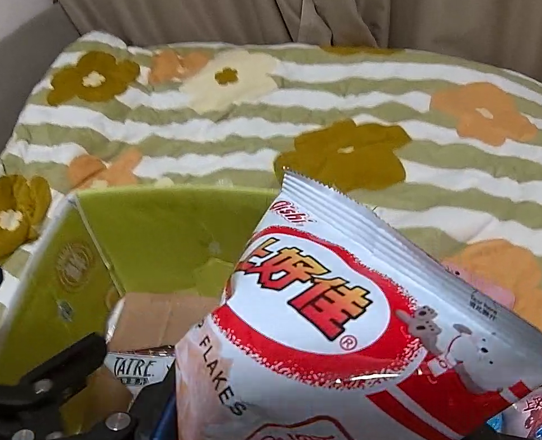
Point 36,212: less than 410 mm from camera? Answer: no
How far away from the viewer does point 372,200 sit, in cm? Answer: Depth: 57.9 cm.
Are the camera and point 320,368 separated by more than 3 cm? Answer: yes
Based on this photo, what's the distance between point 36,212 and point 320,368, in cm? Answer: ~84.4 cm
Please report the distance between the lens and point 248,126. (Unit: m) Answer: It's roughly 0.774 m from the lens.
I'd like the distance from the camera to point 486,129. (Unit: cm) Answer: Close to 66.2 cm.
